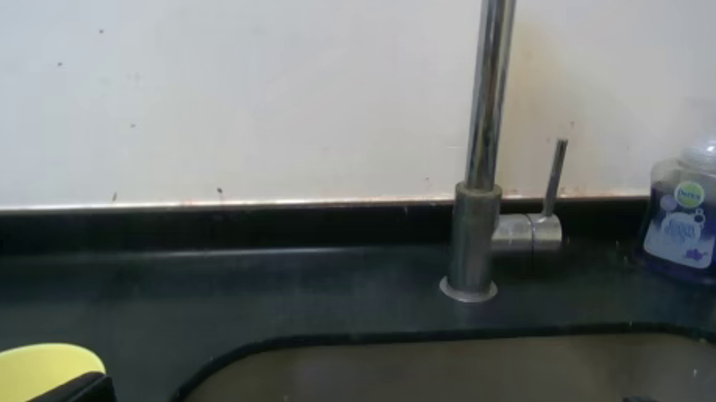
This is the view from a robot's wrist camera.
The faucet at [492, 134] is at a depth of 397 mm.
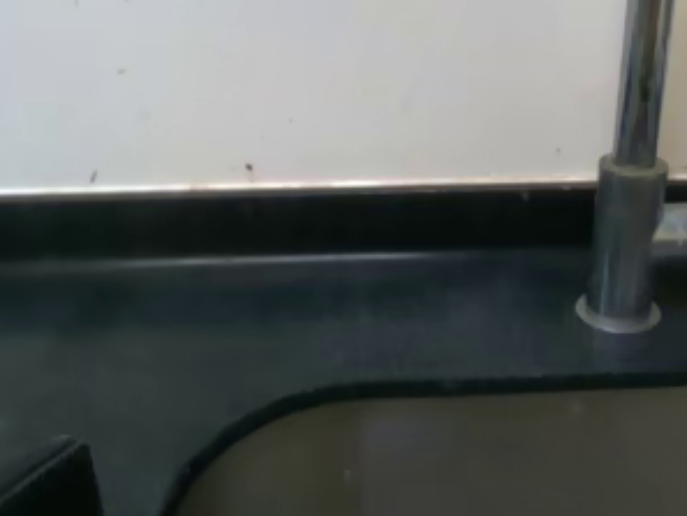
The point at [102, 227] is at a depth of 533 mm.
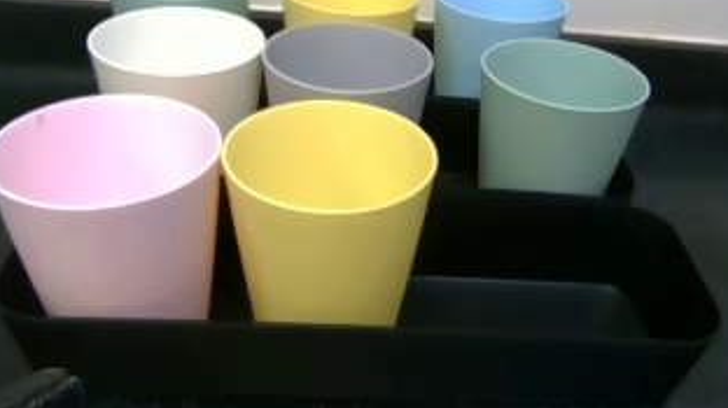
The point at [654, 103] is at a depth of 507 mm.
